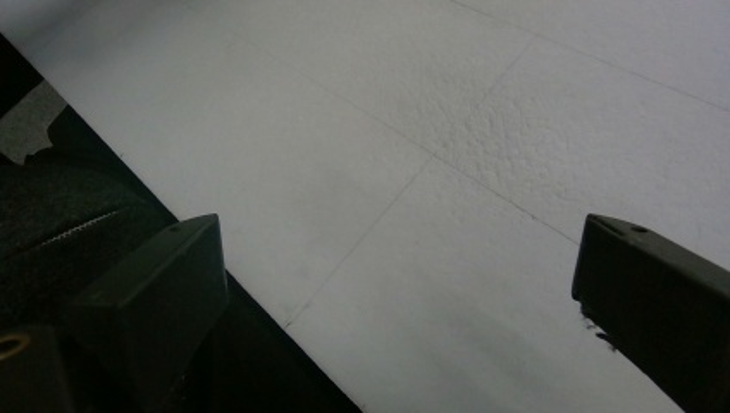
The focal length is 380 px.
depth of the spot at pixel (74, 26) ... 29.1 centimetres
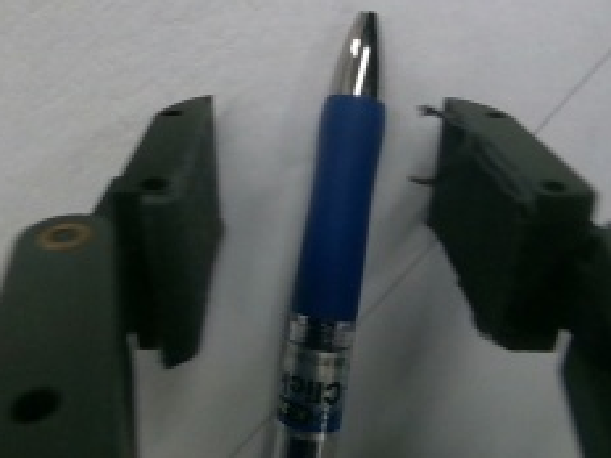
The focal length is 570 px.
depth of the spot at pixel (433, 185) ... 10.5 centimetres
